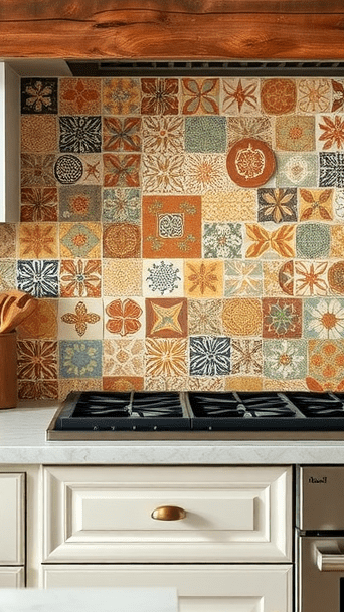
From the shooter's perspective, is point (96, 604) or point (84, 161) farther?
point (84, 161)

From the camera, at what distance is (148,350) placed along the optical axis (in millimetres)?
2750

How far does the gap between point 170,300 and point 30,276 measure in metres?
0.40

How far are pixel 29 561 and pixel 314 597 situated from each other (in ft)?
2.06

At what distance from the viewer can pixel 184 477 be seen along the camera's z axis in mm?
2159

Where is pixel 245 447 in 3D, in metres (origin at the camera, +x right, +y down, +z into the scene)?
(0.16, 0.31, 2.14)

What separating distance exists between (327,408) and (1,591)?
135cm

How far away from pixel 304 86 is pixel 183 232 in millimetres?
534

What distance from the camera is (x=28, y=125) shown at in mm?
2712

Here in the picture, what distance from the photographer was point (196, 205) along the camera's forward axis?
272 cm

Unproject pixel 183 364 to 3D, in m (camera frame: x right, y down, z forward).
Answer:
(0.03, 0.17, 2.75)

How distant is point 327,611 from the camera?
212 cm

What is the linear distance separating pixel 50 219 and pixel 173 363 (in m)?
0.54

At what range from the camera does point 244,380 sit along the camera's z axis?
276 cm

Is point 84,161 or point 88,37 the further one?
point 84,161

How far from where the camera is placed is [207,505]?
216 centimetres

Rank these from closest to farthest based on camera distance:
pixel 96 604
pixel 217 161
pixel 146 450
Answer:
pixel 96 604, pixel 146 450, pixel 217 161

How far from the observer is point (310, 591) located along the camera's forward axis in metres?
2.12

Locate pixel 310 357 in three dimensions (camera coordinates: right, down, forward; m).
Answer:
(0.39, 0.14, 2.75)

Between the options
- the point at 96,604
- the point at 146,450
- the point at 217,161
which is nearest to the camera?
the point at 96,604

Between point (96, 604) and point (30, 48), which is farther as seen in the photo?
point (30, 48)

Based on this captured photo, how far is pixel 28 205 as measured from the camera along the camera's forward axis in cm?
273

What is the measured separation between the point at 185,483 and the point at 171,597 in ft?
3.06
